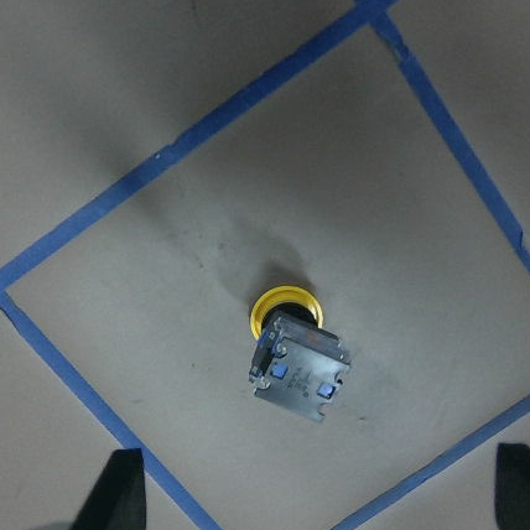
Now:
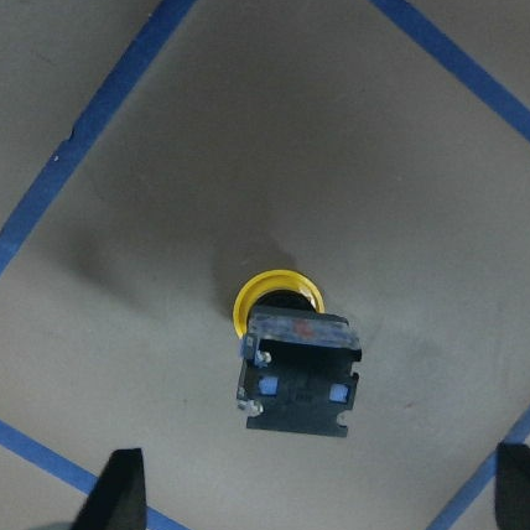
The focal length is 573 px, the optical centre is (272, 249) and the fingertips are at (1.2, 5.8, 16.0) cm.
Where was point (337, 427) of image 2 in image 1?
[317, 414]
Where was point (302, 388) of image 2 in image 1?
[301, 379]
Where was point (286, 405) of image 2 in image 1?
[286, 388]
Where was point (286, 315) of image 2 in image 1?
[301, 324]
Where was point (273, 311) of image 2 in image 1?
[291, 318]
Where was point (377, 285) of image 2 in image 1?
[366, 320]
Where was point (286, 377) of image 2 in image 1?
[293, 368]
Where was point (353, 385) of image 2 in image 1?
[337, 388]
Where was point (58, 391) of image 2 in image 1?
[100, 329]
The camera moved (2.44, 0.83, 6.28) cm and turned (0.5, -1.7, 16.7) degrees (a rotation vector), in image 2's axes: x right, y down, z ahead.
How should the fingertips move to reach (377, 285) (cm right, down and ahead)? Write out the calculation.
In image 1: (366, 320)
Lens distortion: small
Corrected for the turn = (366, 320) rotated by (-0.5, 1.7, -16.7) degrees = (401, 293)
Parallax in x = 401 - 377 = 24 px
Pixels from centre = 401 - 272 = 129 px
Depth = (focal length · move right - pixels from centre · move ahead) / parallax = (573 · 2.44 - 129 · 6.28) / 24 = (1398.12 - 810.12) / 24 = 588 / 24 = 24.5 cm
Right of the camera = (x - centre x) · depth / focal length = (377 - 272) · 24.5 / 573 = 4.5 cm
Down from the camera = (y - centre y) · depth / focal length = (285 - 249) · 24.5 / 573 = 1.5 cm
From the fingertips = (right, down, depth) - fingertips = (4.5, 1.5, 24.5) - (1.2, 5.8, 16.0) = (3.3, -4.3, 8.5) cm
Between the fingers? no
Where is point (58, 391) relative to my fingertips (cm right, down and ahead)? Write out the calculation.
In image 1: (100, 329)
Lens distortion: small
Corrected for the turn = (100, 329) rotated by (-0.5, 1.7, -16.7) degrees = (149, 377)
Parallax in x = 149 - 58 = 91 px
Pixels from centre = 149 - 272 = -123 px
Depth = (focal length · move right - pixels from centre · move ahead) / parallax = (573 · 2.44 - (-123) · 6.28) / 91 = (1398.12 - (-772.44)) / 91 = 2170.56 / 91 = 23.9 cm
Right of the camera = (x - centre x) · depth / focal length = (58 - 272) · 23.9 / 573 = -8.9 cm
Down from the camera = (y - centre y) · depth / focal length = (391 - 249) · 23.9 / 573 = 5.9 cm
From the fingertips = (right, down, depth) - fingertips = (-8.9, 5.9, 23.9) - (1.2, 5.8, 16.0) = (-10.1, 0.1, 7.9) cm
Between the fingers? no
